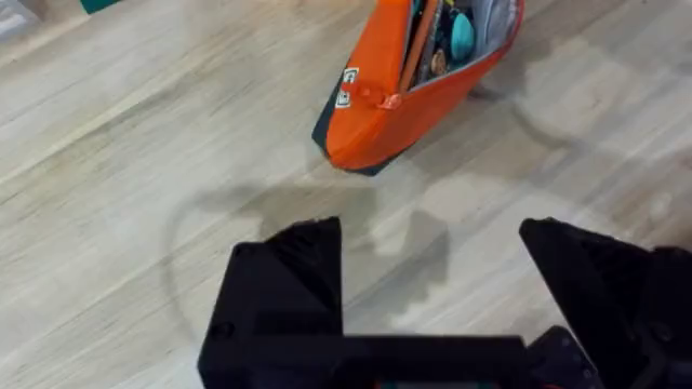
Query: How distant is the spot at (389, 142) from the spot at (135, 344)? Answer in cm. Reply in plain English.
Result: Roughly 30.0cm.
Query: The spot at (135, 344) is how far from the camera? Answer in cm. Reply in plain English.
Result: Approximately 36.7cm.
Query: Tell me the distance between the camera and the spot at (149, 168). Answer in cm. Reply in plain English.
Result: The depth is 37.6cm.
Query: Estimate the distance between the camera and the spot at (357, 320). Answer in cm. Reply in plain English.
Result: Maybe 39.3cm.
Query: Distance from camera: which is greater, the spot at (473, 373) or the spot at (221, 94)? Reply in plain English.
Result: The spot at (221, 94), by depth.
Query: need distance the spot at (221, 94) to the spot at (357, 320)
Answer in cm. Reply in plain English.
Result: roughly 26.1cm
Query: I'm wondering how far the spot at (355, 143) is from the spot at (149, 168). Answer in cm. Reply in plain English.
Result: Roughly 20.0cm in a straight line.
